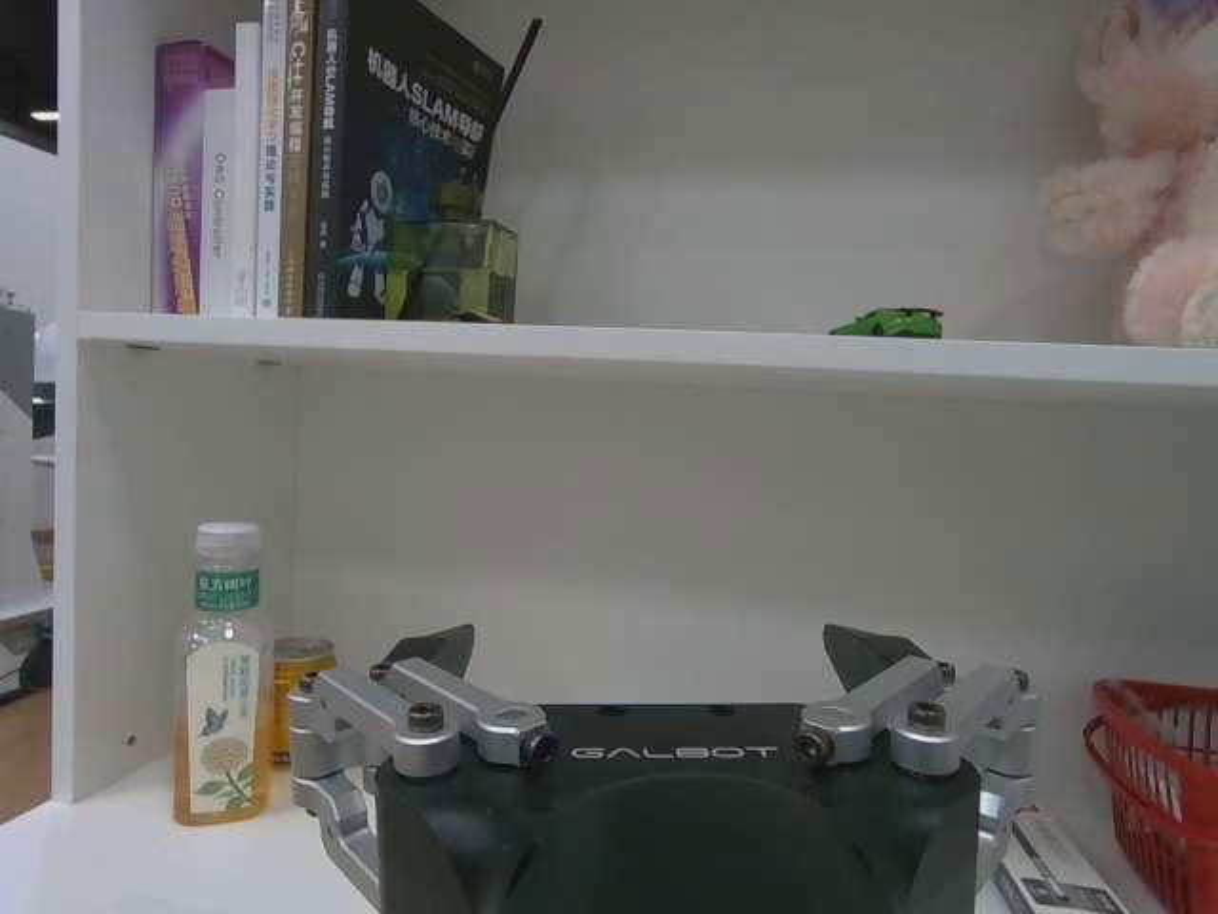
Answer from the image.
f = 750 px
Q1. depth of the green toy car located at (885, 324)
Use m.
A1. Estimated at 0.426 metres.

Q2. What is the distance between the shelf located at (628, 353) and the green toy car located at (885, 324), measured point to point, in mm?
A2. They're about 148 millimetres apart.

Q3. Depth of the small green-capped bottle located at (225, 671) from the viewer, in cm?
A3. Roughly 50.0 centimetres from the viewpoint.

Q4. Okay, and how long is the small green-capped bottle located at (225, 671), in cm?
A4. 20.5 centimetres, roughly.

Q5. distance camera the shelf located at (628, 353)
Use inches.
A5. 16.4 inches or so.

